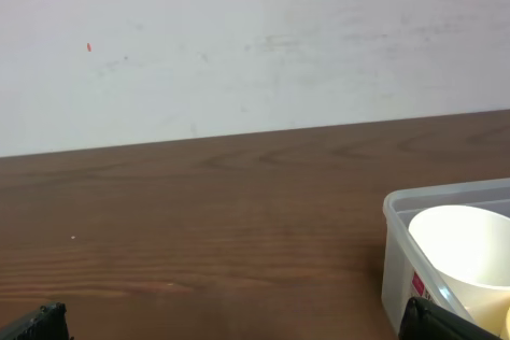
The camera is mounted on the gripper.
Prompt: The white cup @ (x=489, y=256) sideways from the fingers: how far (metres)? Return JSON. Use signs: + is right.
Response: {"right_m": 0.172}

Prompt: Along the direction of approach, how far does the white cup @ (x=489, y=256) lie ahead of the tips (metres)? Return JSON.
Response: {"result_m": 0.115}

